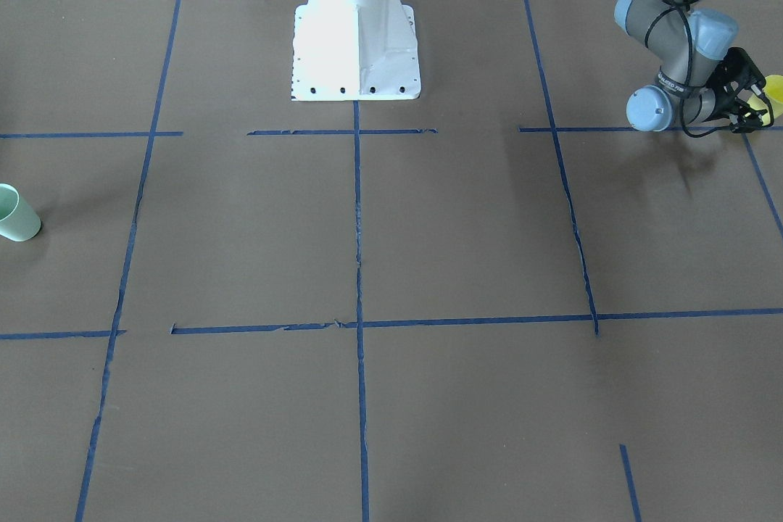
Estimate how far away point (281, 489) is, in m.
0.729
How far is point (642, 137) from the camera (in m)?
1.020
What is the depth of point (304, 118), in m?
1.004
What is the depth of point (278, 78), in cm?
104.1
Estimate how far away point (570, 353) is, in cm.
83.2
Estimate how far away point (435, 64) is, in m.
1.074
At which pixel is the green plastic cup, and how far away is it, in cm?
(0, 208), 84.8 cm
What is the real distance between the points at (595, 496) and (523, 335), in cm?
25.7
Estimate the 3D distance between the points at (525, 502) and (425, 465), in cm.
15.3
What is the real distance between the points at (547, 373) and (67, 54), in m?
1.136
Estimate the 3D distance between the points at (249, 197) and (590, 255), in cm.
63.0
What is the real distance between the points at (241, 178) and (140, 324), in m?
0.313
